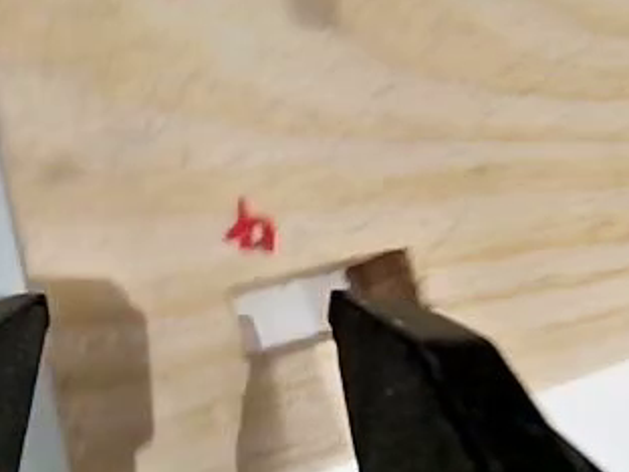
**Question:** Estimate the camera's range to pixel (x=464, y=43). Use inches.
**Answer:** The camera is 6.1 in from pixel (x=464, y=43).

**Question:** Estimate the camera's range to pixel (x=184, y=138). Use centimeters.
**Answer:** That's 12.1 cm.

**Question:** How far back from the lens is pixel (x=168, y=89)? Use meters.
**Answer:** Looks like 0.123 m.

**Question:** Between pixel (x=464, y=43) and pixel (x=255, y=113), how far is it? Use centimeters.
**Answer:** About 5.6 cm.

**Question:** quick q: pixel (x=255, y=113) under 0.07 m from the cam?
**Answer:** No.

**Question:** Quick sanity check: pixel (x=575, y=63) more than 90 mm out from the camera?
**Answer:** Yes.

